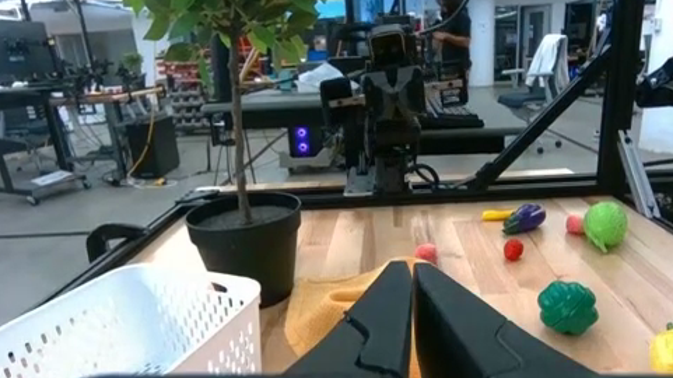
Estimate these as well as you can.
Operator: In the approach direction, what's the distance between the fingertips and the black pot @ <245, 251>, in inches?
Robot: 12.8 in
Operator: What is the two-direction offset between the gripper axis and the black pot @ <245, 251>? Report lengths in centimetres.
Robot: left: 13.9 cm and down: 15.2 cm
